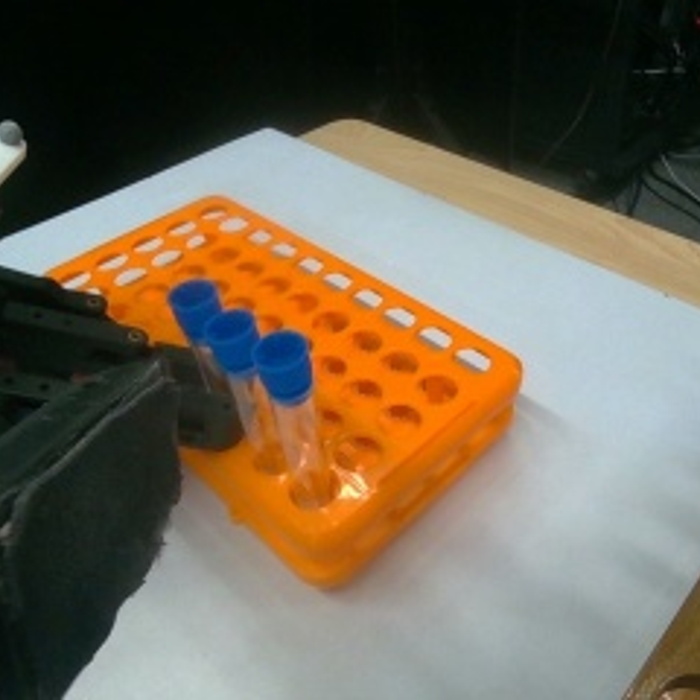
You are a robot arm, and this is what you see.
In real life, the blue cap at 281,354 is about 0.02 meters long.
The camera sees the blue cap at 281,354 at a depth of 0.19 meters.
